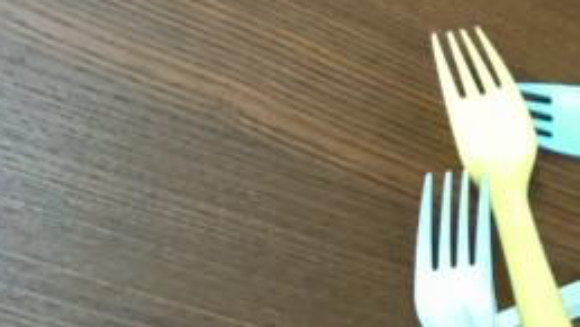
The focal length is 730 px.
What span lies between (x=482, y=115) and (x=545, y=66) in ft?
0.145

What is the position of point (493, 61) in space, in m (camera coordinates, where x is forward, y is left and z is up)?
(0.231, -0.067, 0.033)

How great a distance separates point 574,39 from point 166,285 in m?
0.163

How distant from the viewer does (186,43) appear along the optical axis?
0.804ft

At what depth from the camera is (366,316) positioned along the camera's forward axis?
8.93 inches

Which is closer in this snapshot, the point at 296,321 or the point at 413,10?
the point at 296,321

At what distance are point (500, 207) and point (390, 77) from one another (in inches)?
2.28

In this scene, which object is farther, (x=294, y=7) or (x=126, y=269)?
(x=294, y=7)

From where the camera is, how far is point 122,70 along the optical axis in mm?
242

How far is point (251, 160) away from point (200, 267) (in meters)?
0.037

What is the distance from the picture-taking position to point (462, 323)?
0.730 feet

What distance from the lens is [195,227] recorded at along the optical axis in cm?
23.1

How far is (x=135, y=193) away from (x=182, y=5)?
0.208 ft

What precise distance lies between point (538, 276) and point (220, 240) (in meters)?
0.100

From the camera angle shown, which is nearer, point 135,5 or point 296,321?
point 296,321

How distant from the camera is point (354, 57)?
24.7cm

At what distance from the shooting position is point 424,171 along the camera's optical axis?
23.9cm

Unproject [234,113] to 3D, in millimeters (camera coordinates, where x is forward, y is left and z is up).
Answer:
(240, 17, 16)

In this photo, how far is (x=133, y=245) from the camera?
0.753 feet

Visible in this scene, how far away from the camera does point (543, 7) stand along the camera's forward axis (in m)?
0.255

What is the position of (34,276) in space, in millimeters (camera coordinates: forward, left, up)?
(226, 73, -33)
